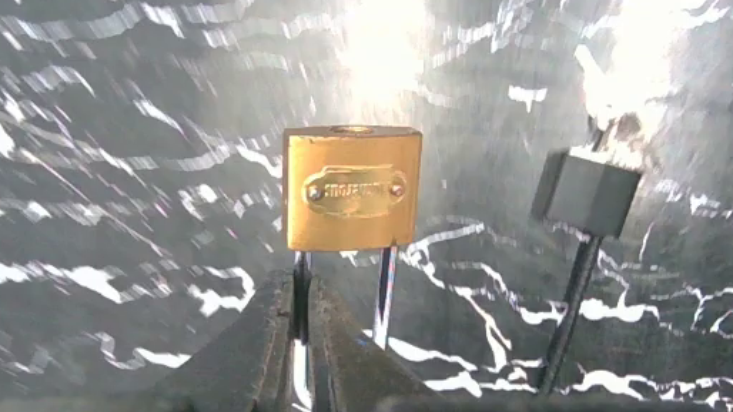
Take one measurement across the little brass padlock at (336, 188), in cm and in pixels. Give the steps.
Real size ≈ 2.9 cm
Endpoints: (284, 188), (417, 188)
Size in pixels = 417 − 284 = 133 px
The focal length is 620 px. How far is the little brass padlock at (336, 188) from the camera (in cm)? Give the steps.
Distance = focal length × real size / size in pixels = 620 × 2.9 / 133 = 13.5 cm
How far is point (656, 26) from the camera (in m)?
0.24
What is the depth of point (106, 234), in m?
0.30
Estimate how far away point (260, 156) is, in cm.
27.9
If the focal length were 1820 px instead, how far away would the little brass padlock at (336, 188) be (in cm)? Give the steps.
Distance = focal length × real size / size in pixels = 1820 × 2.9 / 133 = 39.7 cm
